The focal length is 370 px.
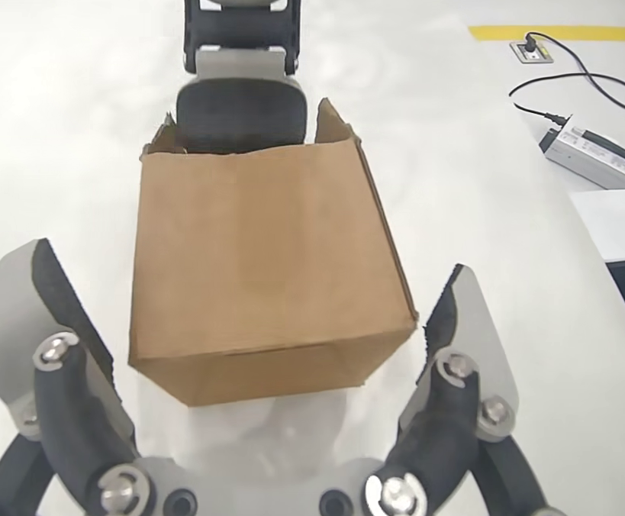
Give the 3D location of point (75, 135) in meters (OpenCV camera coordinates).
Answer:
(-0.171, -0.090, 0.242)

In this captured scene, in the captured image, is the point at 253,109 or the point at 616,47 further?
the point at 616,47

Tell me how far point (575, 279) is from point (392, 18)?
280 millimetres

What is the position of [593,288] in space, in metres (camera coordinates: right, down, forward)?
(0.156, 0.017, 0.217)

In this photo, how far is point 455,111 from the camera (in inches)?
11.23

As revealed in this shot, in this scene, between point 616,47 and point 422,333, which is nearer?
point 422,333

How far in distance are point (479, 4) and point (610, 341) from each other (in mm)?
1764

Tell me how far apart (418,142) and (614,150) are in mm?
1071

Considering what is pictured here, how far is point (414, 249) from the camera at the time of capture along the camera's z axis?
21.8 cm

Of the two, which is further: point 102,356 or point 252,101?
point 252,101

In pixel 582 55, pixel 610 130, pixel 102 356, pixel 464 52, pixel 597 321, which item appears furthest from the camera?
pixel 582 55

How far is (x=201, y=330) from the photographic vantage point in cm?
9.7

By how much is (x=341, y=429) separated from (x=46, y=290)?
0.436 ft

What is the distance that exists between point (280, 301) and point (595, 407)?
173mm

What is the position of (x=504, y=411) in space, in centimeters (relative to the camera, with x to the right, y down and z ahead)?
(4.3, 3.4, 8.6)

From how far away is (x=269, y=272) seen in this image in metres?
0.10

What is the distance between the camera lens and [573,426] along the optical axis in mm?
176

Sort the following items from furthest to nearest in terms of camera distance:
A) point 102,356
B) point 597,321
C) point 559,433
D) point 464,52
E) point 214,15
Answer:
point 464,52 → point 597,321 → point 559,433 → point 214,15 → point 102,356

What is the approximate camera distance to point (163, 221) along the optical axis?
0.11m

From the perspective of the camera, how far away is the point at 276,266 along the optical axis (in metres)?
0.10

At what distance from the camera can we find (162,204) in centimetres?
11.4

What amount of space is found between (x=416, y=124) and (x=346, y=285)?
0.21 meters

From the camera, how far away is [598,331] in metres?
0.20
